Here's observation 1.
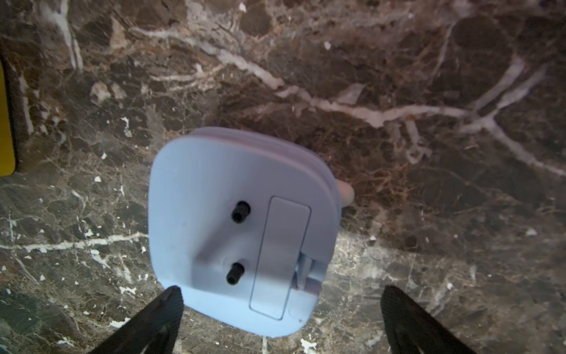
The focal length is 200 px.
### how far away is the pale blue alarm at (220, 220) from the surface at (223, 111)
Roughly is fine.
6 cm.

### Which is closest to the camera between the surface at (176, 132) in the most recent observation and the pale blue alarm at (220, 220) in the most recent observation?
The pale blue alarm at (220, 220) in the most recent observation.

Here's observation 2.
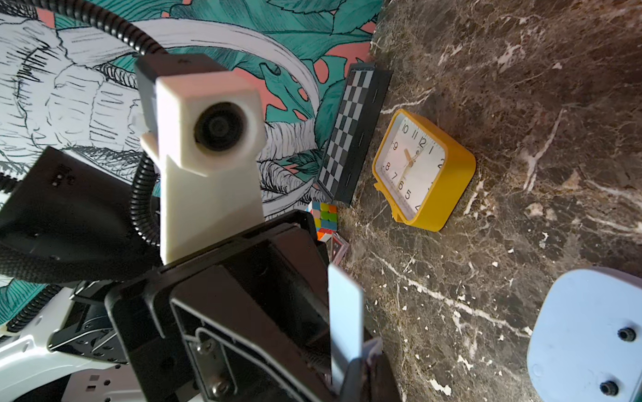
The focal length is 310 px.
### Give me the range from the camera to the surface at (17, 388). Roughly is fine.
31 cm.

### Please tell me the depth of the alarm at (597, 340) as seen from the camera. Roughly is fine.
16 cm.

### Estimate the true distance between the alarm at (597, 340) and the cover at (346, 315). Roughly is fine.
17 cm.

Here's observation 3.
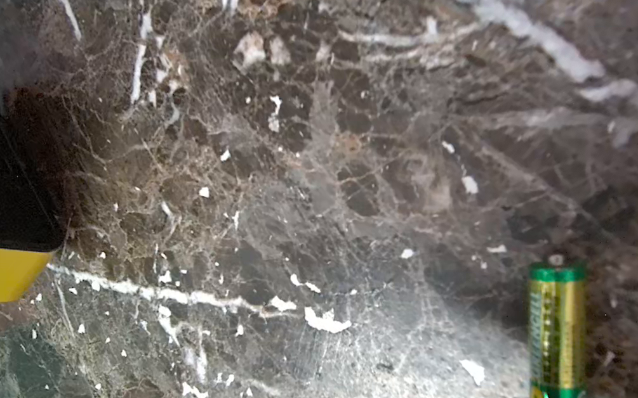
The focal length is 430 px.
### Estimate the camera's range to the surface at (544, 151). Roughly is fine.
12 cm.

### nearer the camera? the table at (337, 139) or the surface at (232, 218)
The table at (337, 139).

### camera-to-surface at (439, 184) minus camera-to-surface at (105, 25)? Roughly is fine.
-10 cm.

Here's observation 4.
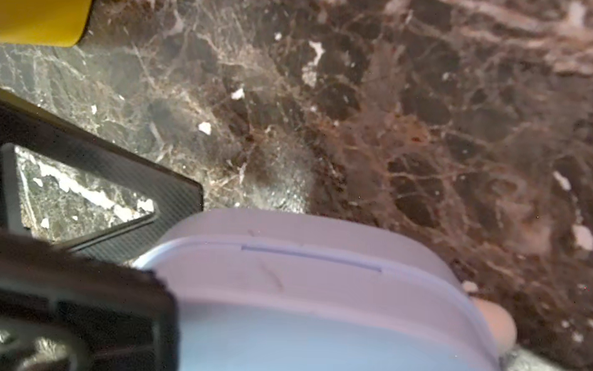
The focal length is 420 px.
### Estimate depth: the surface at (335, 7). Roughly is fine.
12 cm.

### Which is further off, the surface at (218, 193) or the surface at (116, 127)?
The surface at (116, 127).

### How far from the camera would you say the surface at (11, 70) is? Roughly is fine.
23 cm.

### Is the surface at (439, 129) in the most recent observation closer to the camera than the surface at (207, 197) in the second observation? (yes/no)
Yes.

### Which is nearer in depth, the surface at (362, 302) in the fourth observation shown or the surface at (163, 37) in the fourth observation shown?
The surface at (362, 302) in the fourth observation shown.

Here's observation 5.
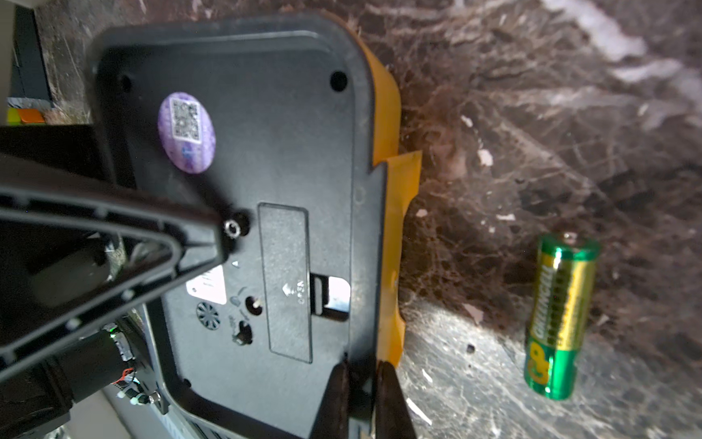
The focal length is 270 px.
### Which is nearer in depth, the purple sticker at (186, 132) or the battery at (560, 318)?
The battery.

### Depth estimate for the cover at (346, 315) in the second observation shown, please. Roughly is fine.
10 cm.

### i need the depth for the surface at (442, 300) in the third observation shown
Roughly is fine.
13 cm.

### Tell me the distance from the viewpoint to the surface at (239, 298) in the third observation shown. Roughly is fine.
19 cm.

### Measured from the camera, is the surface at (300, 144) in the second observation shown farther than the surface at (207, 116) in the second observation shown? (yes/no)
Yes.

